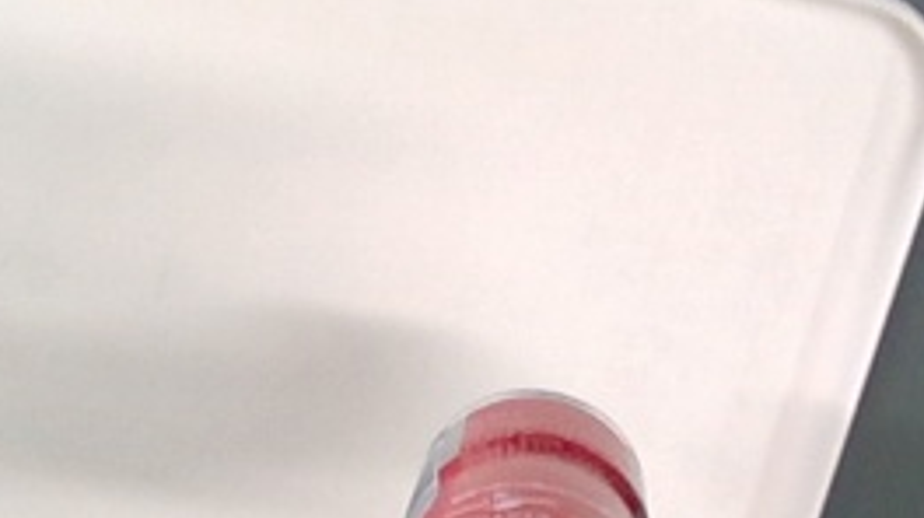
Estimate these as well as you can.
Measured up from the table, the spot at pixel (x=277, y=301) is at 0.0 cm.
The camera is 41.0 cm above the table.
